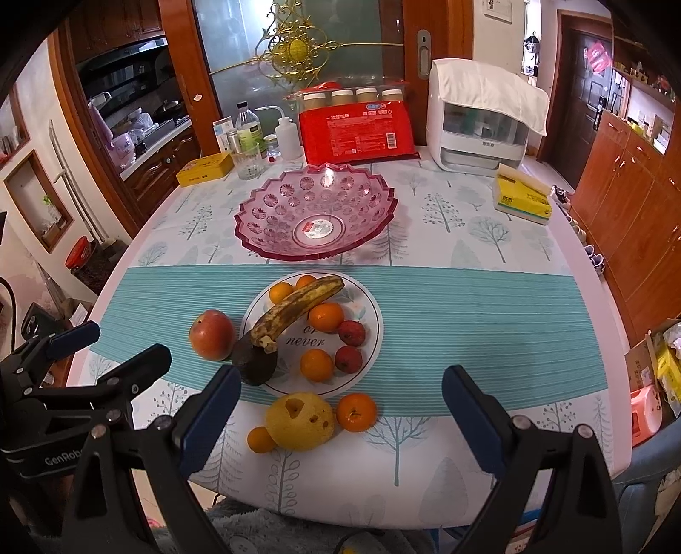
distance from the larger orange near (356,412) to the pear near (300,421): 6.0 cm.
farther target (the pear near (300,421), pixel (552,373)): Pixel (552,373).
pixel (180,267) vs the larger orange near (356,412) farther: Pixel (180,267).
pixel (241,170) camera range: 61.1 cm.
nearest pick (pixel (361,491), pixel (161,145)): Pixel (361,491).
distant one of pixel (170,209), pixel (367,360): Pixel (170,209).
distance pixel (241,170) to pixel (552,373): 80.5 cm.
